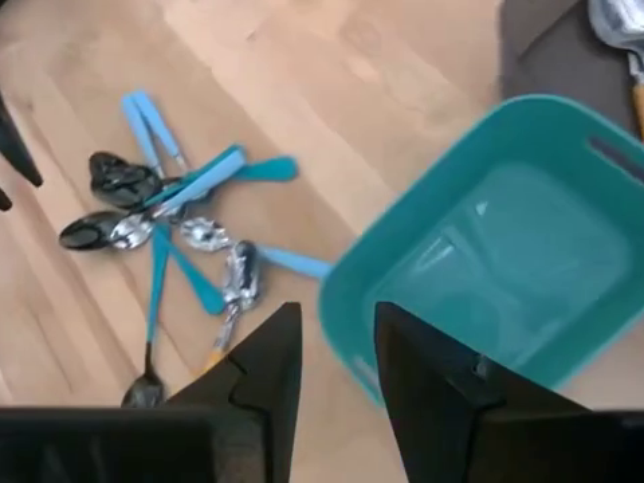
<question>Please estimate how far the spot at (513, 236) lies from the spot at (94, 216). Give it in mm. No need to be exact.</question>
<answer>370 mm</answer>
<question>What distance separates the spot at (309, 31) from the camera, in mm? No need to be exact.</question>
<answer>404 mm</answer>
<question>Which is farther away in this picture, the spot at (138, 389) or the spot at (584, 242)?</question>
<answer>The spot at (138, 389)</answer>
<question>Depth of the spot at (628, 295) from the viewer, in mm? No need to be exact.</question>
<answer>284 mm</answer>
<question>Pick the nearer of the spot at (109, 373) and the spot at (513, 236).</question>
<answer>The spot at (513, 236)</answer>
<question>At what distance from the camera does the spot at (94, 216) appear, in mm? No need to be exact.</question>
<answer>408 mm</answer>
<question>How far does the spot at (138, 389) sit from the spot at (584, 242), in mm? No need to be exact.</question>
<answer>375 mm</answer>
